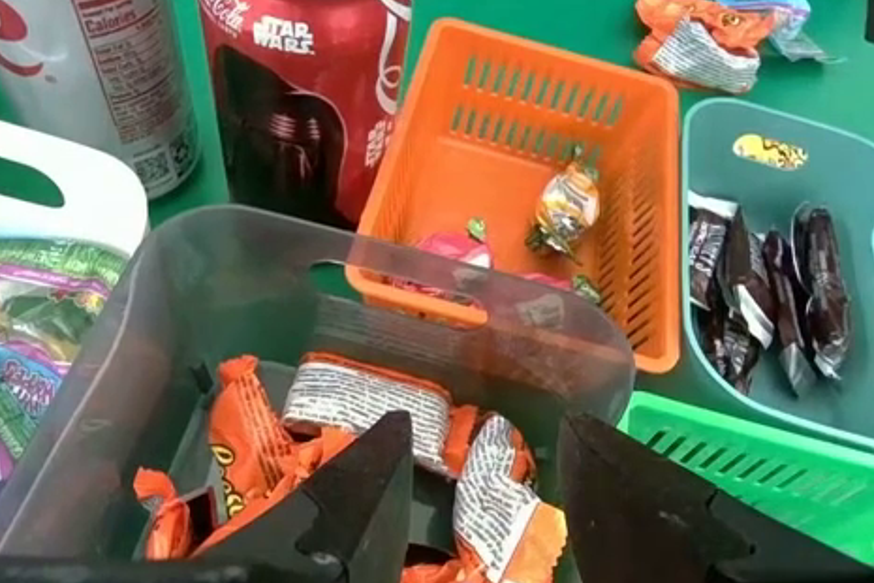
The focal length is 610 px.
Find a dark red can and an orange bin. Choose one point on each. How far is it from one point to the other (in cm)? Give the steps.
Dark red can: at (305, 46), depth ≈ 17.1 cm
Orange bin: at (514, 100), depth ≈ 29.0 cm
Gap across the image ≈ 8.5 cm
Depth gap = 29.0 - 17.1 = 11.9 cm
Total distance = sqrt(gap across the image^2 + depth gap^2) = sqrt(8.5^2 + 11.9^2) = 14.6 cm
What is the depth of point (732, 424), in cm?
18.9
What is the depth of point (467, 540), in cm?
18.2
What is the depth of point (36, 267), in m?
0.20
